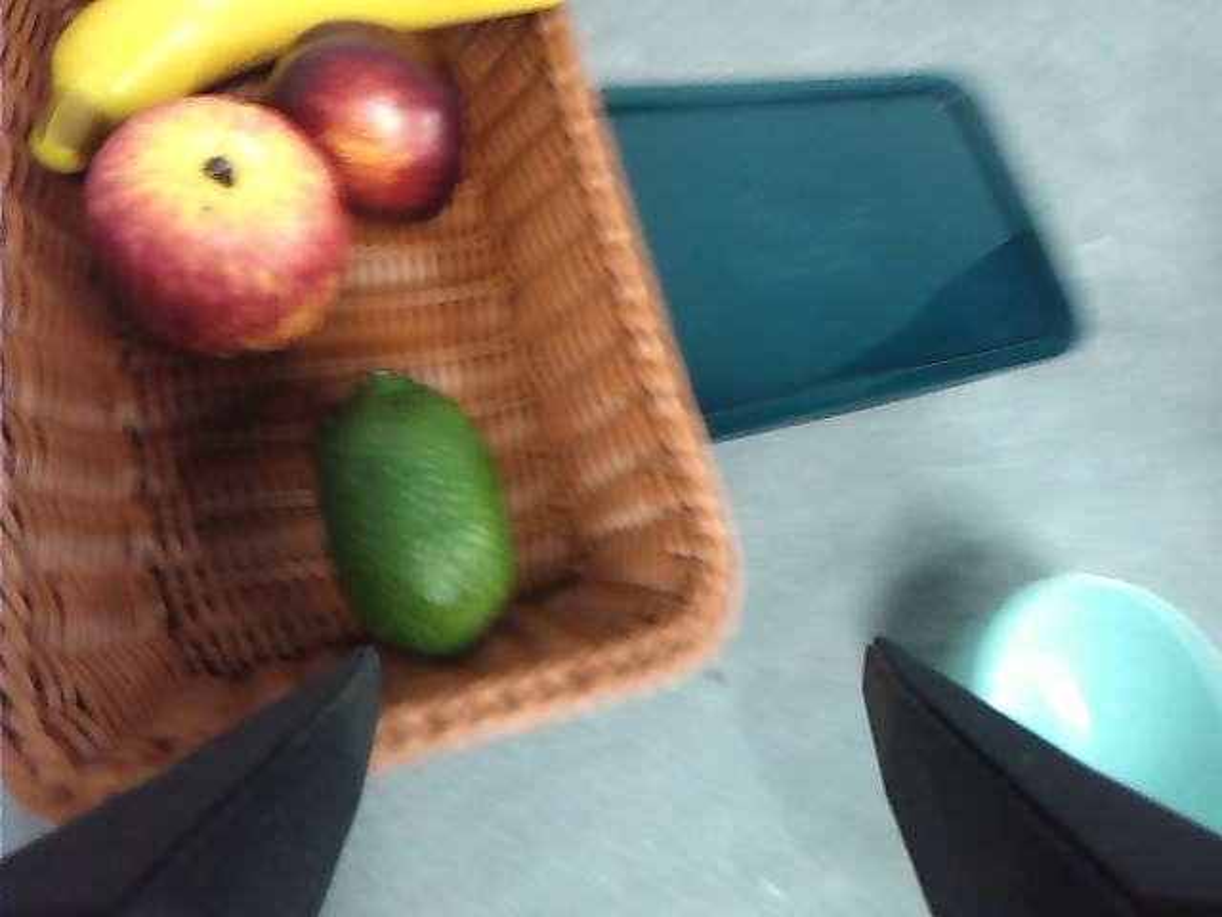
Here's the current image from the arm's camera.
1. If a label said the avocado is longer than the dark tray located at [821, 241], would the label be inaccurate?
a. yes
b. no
a. yes
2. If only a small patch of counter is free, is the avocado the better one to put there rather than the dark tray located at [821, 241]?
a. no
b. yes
b. yes
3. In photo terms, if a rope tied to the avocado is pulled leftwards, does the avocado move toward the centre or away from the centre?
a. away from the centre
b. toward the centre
a. away from the centre
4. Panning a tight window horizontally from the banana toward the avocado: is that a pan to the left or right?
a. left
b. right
b. right
